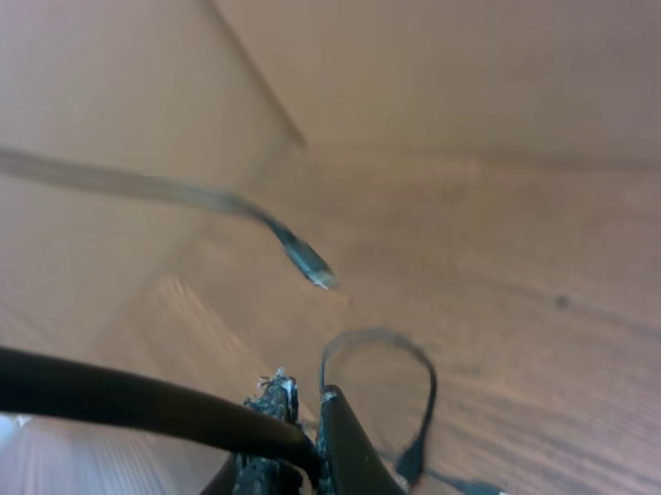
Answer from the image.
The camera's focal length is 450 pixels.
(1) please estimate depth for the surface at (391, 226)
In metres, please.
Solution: Depth: 0.591 m.
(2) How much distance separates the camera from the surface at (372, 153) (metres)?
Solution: 0.754 m from the camera.
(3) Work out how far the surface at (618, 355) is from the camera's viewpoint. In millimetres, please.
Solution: Its depth is about 338 mm.
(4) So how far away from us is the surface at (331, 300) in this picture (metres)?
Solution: It's 0.558 m away.
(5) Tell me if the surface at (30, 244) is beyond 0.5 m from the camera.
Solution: Yes
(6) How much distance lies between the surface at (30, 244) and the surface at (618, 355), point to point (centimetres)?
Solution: Close to 84.3 cm.
